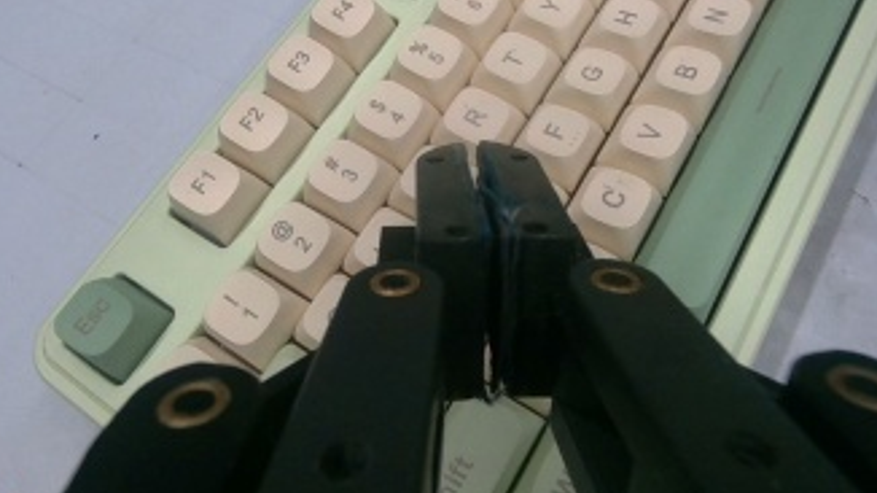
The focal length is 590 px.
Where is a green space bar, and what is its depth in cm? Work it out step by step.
Pixel: (778, 92)
Opposite edges: (728, 88), (797, 123)
Size in pixels = √((797 - 728)² + (123 - 88)²) = 77 px
Physical size ≈ 1.7 cm
Depth = focal length × physical size / size in pixels = 590 × 1.7 / 77 = 13.0 cm
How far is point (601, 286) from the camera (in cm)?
7.7
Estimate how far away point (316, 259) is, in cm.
12.9
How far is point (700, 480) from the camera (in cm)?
4.9
